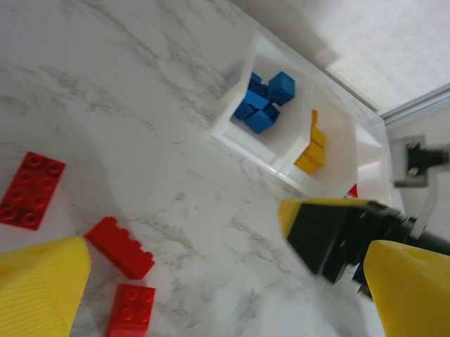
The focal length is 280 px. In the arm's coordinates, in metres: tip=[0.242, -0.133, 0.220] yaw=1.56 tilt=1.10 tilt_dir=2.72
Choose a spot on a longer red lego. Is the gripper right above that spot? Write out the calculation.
Longer red lego: at (111, 240)
Going straight down, the gripper lands at: (85, 276)
Gap right in the picture ≈ 0.009 m
Gap up in the picture ≈ 0.029 m
Picture right, in the arm's axes = (cos(yaw), sin(yaw)) = (cos(1.56), sin(1.56)) = (0.011, 1.000)
Picture up, in the arm's axes = (-sin(yaw), cos(yaw)) = (-1.000, 0.011)
Move = gap right × picture right + gap up × picture up = 0.009 × (0.011, 1.000) + 0.029 × (-1.000, 0.011) = (-0.029, 0.009) m
Target = tip + move = (0.242, -0.133) + (-0.029, 0.009) = (0.213, -0.124) m
Length of the move = √((-0.029)² + 0.009²) = 0.030 m
Lined up (within 0.02 m)? 0.030 ≥ 0.02, so no
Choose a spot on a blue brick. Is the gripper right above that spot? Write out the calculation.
Blue brick: at (282, 86)
Going straight down, the gripper lands at: (85, 276)
Gap right in the picture ≈ 0.209 m
Gap up in the picture ≈ 0.284 m
Picture right, in the arm's axes = (cos(yaw), sin(yaw)) = (cos(1.56), sin(1.56)) = (0.011, 1.000)
Picture up, in the arm's axes = (-sin(yaw), cos(yaw)) = (-1.000, 0.011)
Move = gap right × picture right + gap up × picture up = 0.209 × (0.011, 1.000) + 0.284 × (-1.000, 0.011) = (-0.282, 0.212) m
Target = tip + move = (0.242, -0.133) + (-0.282, 0.212) = (-0.040, 0.079) m
Length of the move = √((-0.282)² + 0.212²) = 0.353 m
Lined up (within 0.02 m)? 0.353 ≥ 0.02, so no
